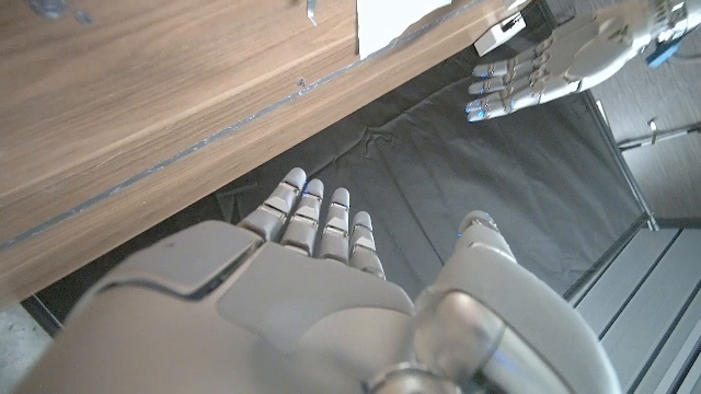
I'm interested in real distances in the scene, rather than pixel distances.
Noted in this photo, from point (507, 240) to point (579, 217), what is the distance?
311mm

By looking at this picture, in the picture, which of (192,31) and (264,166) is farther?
(264,166)

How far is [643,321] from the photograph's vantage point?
93.8 centimetres

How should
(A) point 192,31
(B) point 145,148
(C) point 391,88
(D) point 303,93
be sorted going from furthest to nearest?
1. (C) point 391,88
2. (D) point 303,93
3. (B) point 145,148
4. (A) point 192,31

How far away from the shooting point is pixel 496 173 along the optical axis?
2.498 ft

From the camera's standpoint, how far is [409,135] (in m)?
0.691

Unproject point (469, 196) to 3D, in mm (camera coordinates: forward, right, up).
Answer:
(734, 345, 26)

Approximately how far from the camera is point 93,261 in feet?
1.538

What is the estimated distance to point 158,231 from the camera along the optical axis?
51.1 centimetres

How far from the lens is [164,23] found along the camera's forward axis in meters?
0.154

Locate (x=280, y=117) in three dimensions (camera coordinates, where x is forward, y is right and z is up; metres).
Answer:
(0.403, -0.122, 0.135)

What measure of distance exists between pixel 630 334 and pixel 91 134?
153.0cm

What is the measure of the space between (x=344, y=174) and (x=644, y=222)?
1152 millimetres

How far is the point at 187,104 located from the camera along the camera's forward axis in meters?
0.237

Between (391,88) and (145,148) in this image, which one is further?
(391,88)

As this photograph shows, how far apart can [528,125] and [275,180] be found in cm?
81.8

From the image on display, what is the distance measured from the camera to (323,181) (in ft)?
2.020

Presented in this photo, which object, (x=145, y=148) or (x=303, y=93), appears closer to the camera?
(x=145, y=148)

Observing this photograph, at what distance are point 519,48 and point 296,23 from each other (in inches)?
35.83

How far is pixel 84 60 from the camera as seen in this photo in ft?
0.479

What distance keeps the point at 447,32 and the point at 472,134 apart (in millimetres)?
313

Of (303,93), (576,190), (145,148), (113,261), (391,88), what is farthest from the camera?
(576,190)

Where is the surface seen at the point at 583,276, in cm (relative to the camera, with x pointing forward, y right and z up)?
(82.5, 77.5, -22.2)
